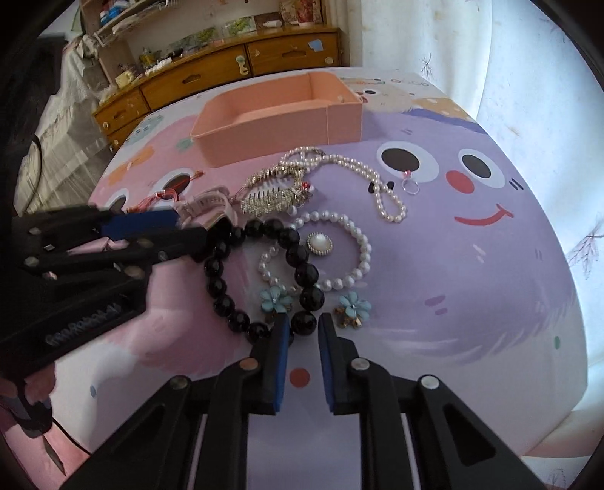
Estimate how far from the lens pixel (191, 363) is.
Roughly 13.8 centimeters from the viewpoint.
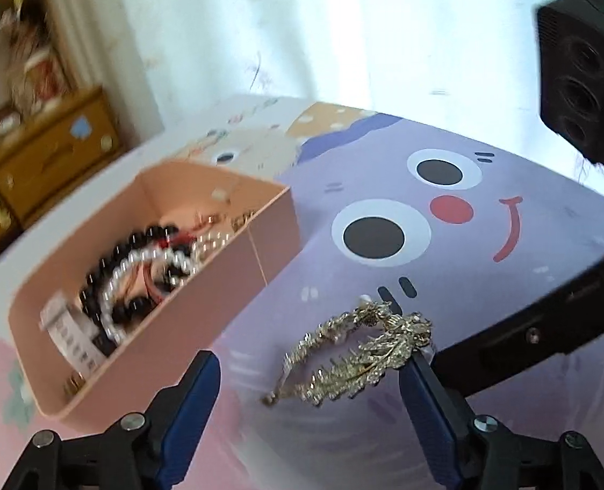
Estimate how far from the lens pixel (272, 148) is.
Roughly 32.6 centimeters from the viewpoint.
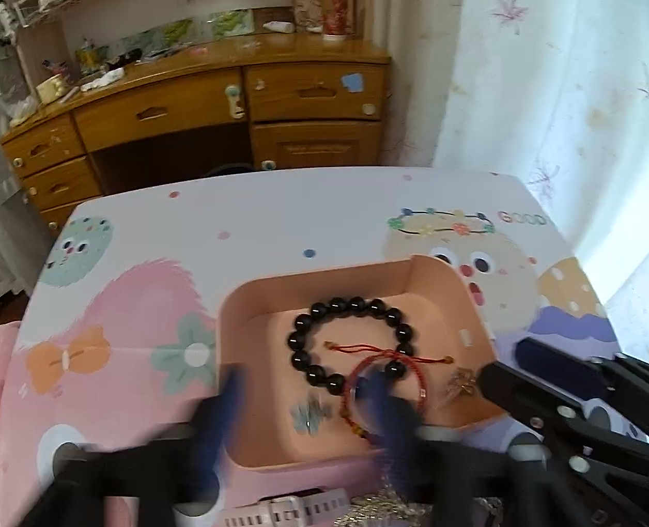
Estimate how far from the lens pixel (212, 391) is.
Roughly 20.9 centimeters from the viewpoint.
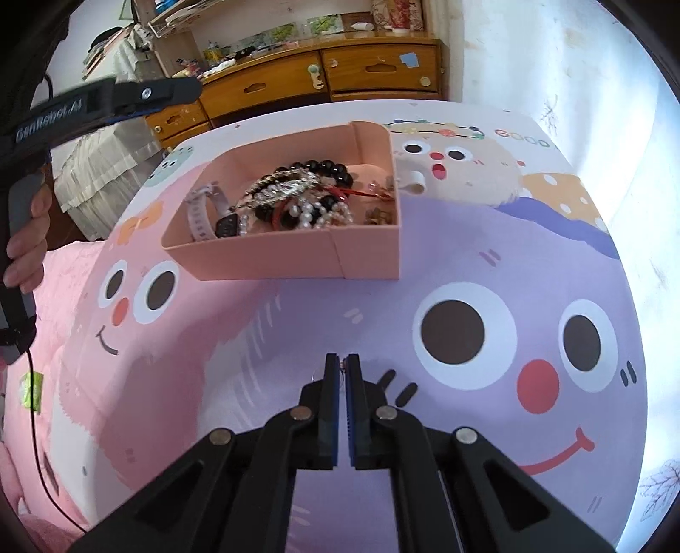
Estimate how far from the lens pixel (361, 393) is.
Roughly 8.8 centimeters from the viewpoint.
